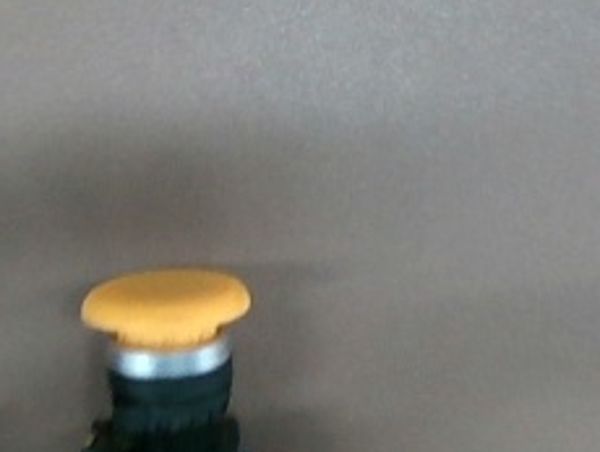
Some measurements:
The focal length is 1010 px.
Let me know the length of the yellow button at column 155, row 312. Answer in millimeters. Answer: 39 mm
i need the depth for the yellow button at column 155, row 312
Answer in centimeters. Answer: 23.3 cm
